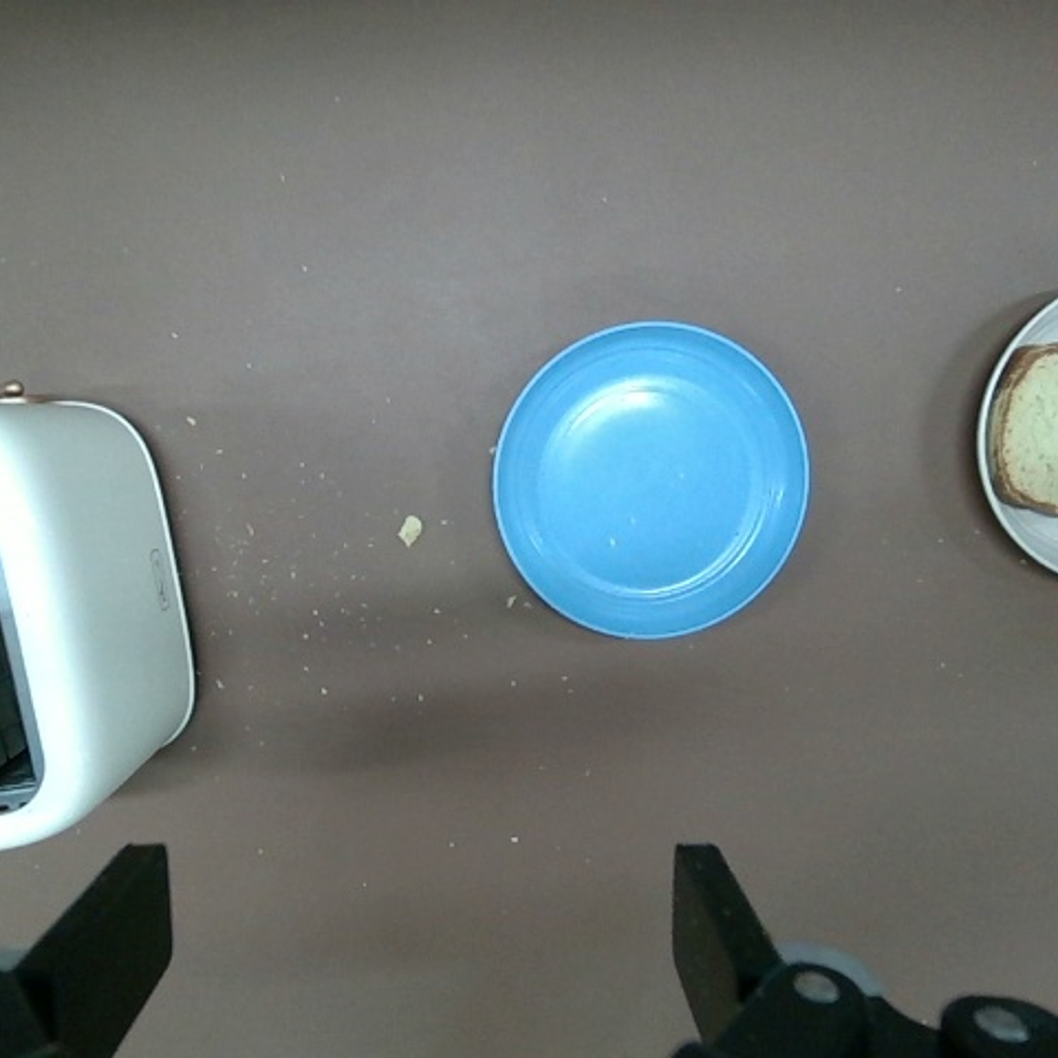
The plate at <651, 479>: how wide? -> 19.6 cm wide.
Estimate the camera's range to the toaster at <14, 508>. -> The toaster at <14, 508> sits about 39.8 cm away.
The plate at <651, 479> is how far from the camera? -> Roughly 54.7 cm from the viewpoint.
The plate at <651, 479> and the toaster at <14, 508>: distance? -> Estimated: 36.1 cm.
